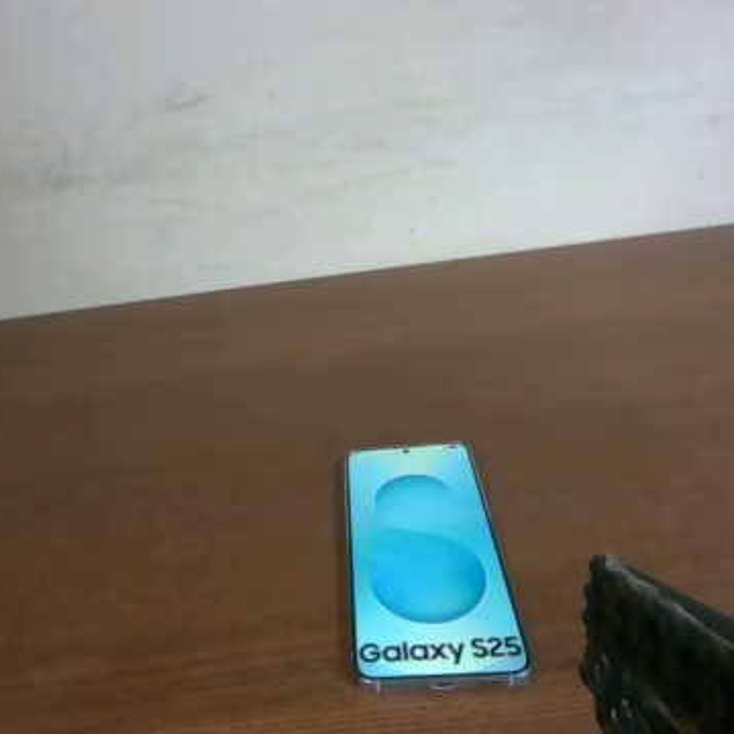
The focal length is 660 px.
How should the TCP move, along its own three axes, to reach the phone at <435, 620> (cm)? 6.6 centimetres to the right, 14.6 centimetres down and 13.3 centimetres forward.
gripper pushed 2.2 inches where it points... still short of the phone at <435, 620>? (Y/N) Y.
